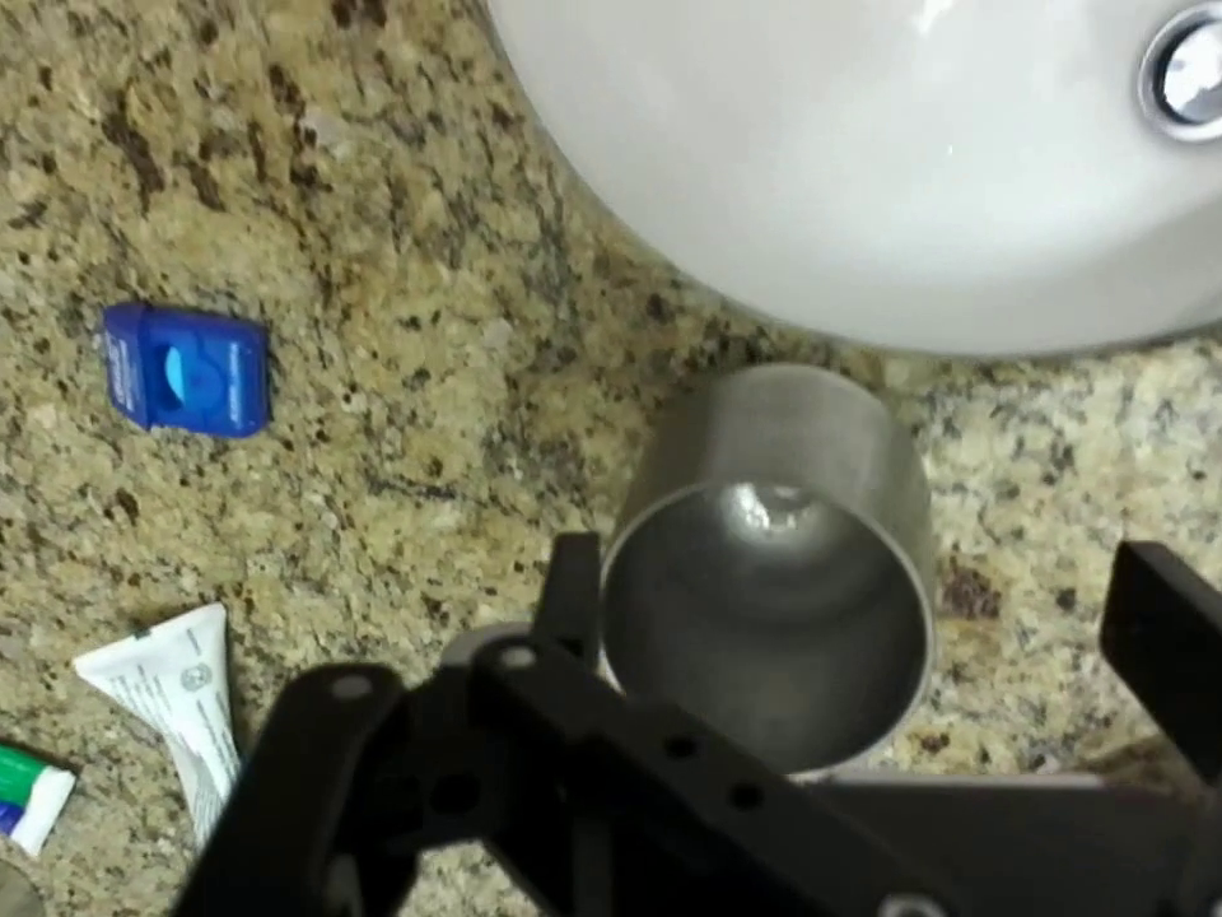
What width must the gripper clear to close on the blue box at pixel (187, 369)? (Unit: cm) Format: JSON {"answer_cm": 5.5}
What distance is the worktop at pixel (406, 433) from the camera at? (Unit: cm) Format: JSON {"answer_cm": 33.3}
how far between the silver cup at pixel (772, 559) and the blue box at pixel (187, 369)
(Unit: cm) Format: JSON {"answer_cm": 20.8}
Give an estimate of the distance between the sink at pixel (918, 190) and the worktop at pixel (406, 433). (Unit: cm) Format: JSON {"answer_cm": 19.1}
